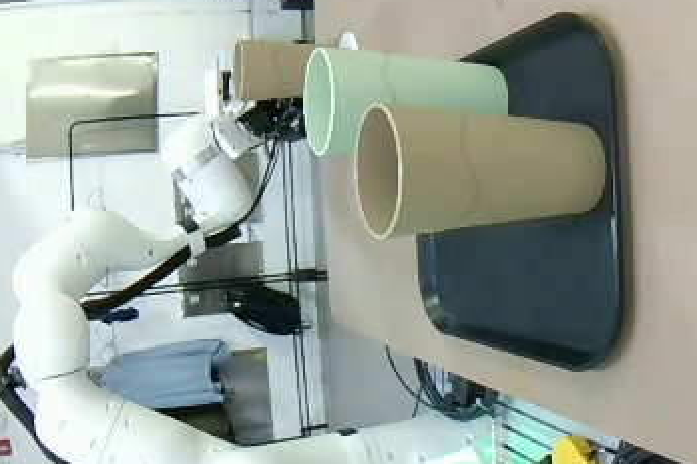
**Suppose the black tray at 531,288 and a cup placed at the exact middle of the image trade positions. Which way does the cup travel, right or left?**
Right

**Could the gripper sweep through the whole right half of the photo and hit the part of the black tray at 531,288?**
Yes

